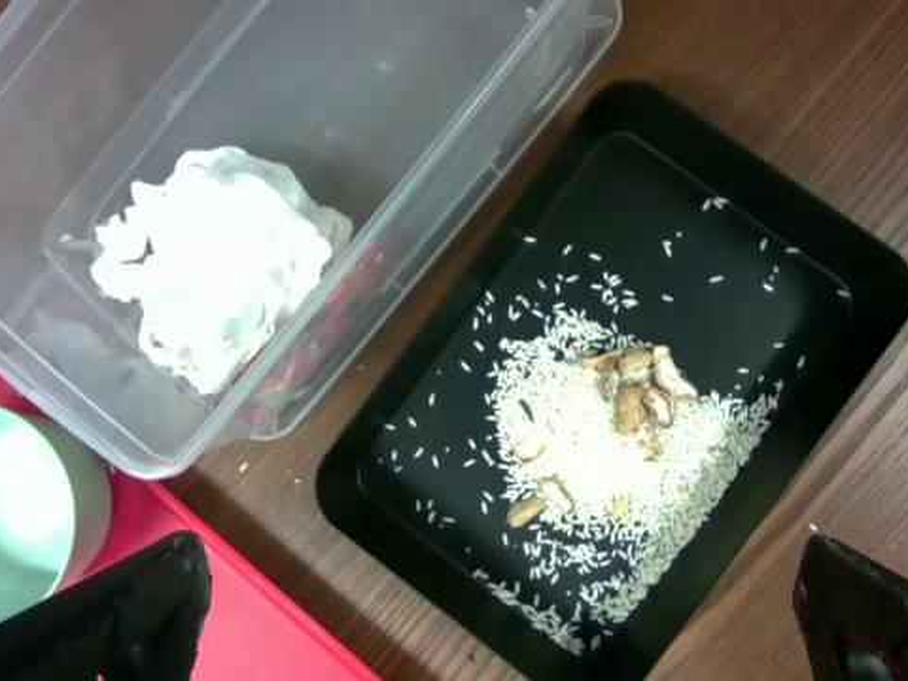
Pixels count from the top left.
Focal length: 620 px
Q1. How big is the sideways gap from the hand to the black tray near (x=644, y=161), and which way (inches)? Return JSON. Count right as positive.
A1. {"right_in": 3.0}

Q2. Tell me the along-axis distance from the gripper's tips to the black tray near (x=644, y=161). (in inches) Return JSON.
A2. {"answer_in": 10.9}

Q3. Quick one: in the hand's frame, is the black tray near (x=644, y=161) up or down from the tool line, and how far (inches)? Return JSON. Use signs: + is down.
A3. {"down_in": -0.8}

